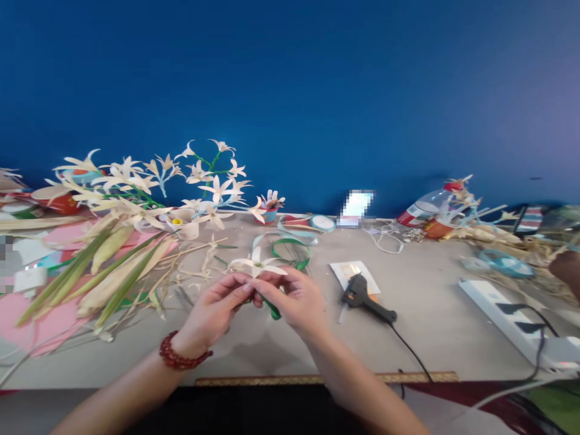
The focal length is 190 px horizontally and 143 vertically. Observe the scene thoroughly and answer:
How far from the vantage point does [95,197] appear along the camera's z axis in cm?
21.9

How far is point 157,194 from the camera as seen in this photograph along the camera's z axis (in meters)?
0.40

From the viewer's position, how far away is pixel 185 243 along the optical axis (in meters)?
0.46

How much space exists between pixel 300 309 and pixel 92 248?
0.48m

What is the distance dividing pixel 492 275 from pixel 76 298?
98.5cm

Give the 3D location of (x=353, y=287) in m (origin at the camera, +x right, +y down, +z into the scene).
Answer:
(0.135, 0.202, 0.444)

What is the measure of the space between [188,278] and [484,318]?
0.65 metres

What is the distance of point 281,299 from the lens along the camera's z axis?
0.774ft

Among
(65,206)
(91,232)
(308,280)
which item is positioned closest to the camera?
(308,280)

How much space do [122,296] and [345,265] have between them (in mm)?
480

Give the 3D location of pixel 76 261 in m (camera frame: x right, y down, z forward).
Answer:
(-0.450, 0.124, 0.333)

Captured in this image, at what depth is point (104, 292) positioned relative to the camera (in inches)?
11.73

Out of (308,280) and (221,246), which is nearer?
(308,280)

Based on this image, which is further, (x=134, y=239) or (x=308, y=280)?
(x=134, y=239)

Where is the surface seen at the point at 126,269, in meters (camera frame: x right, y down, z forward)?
(-0.333, 0.142, 0.339)

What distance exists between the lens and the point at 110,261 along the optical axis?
0.36 m

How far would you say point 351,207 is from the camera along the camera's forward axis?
59.2cm

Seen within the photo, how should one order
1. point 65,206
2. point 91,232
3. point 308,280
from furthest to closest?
point 65,206 → point 91,232 → point 308,280

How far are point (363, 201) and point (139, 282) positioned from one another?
617mm

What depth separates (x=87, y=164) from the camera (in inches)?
8.79

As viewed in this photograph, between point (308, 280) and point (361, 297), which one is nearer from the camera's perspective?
point (308, 280)

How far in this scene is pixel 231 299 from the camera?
0.787ft

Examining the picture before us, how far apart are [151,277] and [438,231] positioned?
2.636 feet
